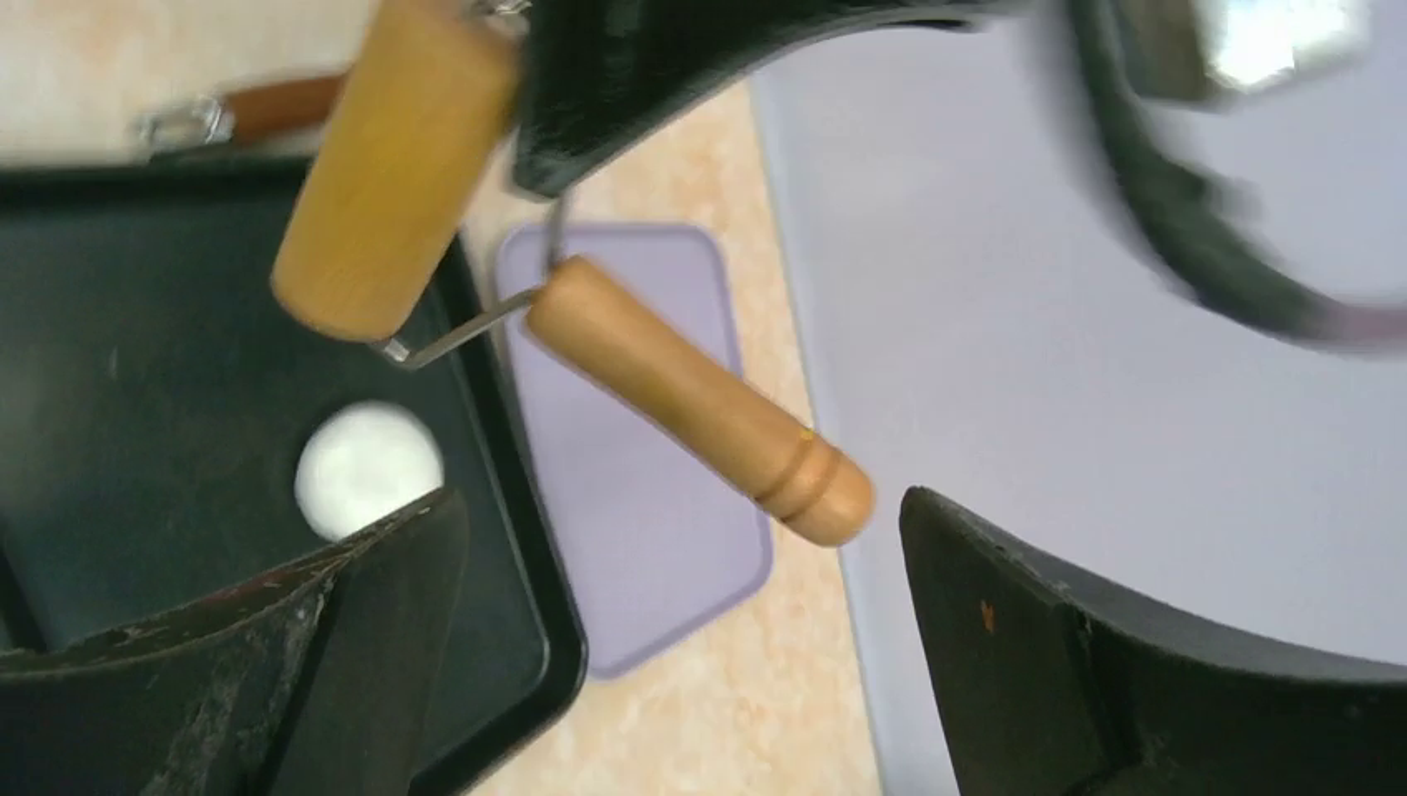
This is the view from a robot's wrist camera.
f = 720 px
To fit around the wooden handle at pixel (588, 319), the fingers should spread 1.0 in.
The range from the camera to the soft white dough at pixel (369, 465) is 13.8 in.
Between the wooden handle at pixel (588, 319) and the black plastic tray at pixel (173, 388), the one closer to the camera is the wooden handle.
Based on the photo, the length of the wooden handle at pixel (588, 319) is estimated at 4.5 in.
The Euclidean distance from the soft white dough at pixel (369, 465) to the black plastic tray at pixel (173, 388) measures 3.5 in.
